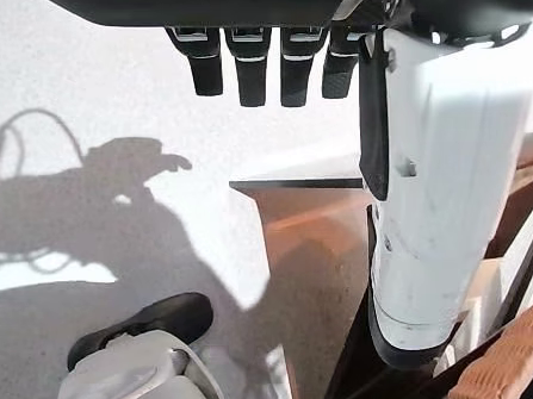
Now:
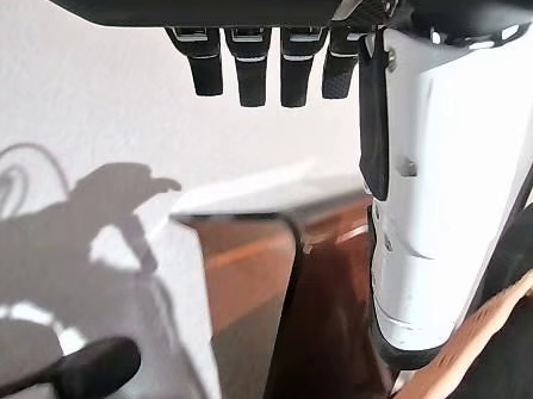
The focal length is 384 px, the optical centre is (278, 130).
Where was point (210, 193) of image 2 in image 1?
[269, 163]
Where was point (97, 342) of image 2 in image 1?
[171, 296]
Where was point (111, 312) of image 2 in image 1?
[183, 271]
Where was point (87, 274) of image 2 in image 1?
[162, 235]
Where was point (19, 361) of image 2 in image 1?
[106, 312]
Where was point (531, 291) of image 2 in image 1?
out of view
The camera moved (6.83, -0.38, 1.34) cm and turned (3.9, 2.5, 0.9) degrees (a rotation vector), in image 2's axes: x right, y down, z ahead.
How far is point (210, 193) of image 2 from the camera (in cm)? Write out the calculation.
Same point in image 1: (269, 163)
Lens distortion: small
Corrected for the turn = (269, 163) rotated by (-3.9, -2.5, -0.9) degrees = (253, 190)
Parallax in x = 253 - 210 = 43 px
Pixels from centre = 253 - 278 = -25 px
Depth = (focal length * move right - pixels from centre * move ahead) / parallax = (384 * 6.83 - (-25) * 1.34) / 43 = (2622.72 - (-33.5)) / 43 = 2656.22 / 43 = 61.8 cm
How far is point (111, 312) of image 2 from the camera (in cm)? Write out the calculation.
Same point in image 1: (183, 271)
Lens distortion: small
Corrected for the turn = (183, 271) rotated by (-3.9, -2.5, -0.9) degrees = (165, 305)
Parallax in x = 165 - 111 = 54 px
Pixels from centre = 165 - 278 = -113 px
Depth = (focal length * move right - pixels from centre * move ahead) / parallax = (384 * 6.83 - (-113) * 1.34) / 54 = (2622.72 - (-151.42)) / 54 = 2774.14 / 54 = 51.4 cm
